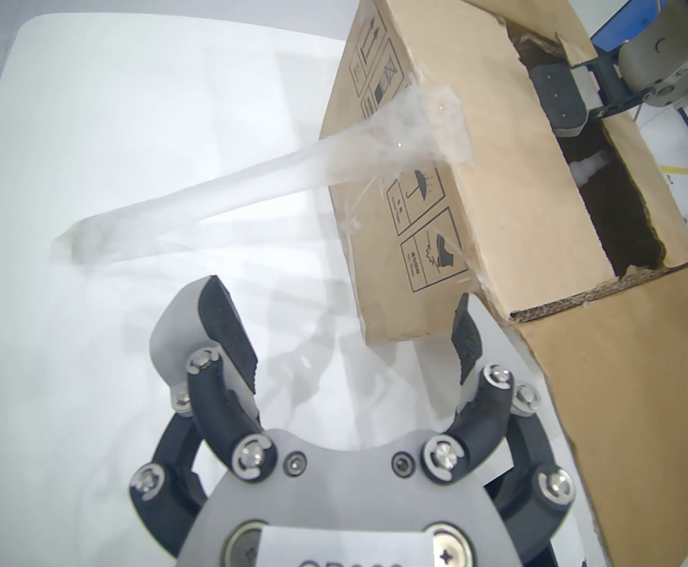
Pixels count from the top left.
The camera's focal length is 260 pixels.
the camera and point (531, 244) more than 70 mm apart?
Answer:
Yep.
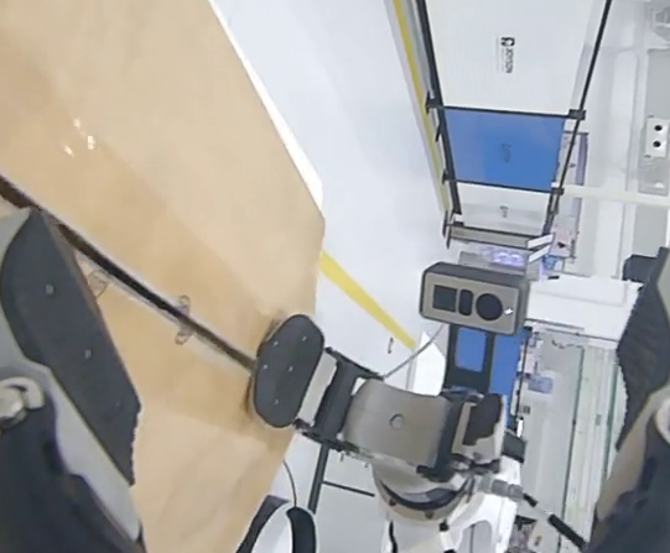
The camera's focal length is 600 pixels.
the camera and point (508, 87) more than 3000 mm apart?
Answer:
Yep.
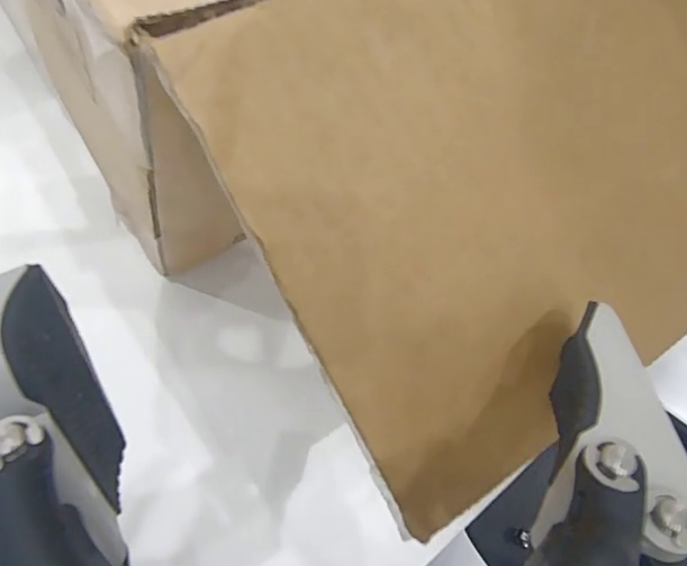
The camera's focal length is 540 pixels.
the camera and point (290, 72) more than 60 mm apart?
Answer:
Yep.
